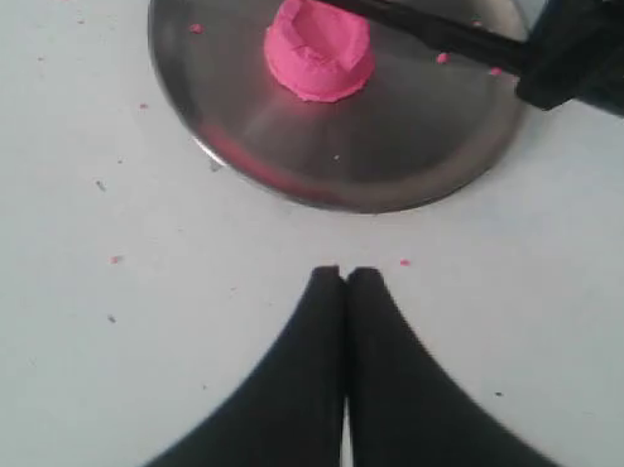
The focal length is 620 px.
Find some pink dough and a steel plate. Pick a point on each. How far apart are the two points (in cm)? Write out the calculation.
Pink dough: pixel (318, 54), depth ≈ 37.5 cm
Steel plate: pixel (428, 125), depth ≈ 40.1 cm
Offset across the image ≈ 8.2 cm
Depth offset = 40.1 - 37.5 = 2.6 cm
Total distance = √(offset across the image² + depth offset²) = √(8.2² + 2.6²) = 8.6 cm
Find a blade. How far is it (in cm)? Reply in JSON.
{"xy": [445, 35], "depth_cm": 31.7}
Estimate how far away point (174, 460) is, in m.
0.061
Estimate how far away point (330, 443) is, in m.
0.065
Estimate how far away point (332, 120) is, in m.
0.392
